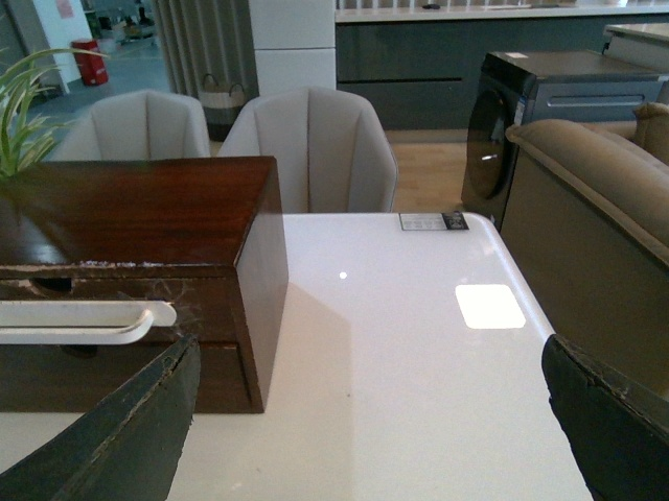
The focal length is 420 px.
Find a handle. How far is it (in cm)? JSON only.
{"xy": [84, 320], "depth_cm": 37.6}
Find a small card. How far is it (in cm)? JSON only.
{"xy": [434, 220], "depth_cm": 86.8}
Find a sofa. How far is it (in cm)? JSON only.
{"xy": [596, 210], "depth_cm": 123.4}
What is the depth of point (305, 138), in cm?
121.7
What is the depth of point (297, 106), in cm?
119.0
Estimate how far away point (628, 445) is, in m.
0.07
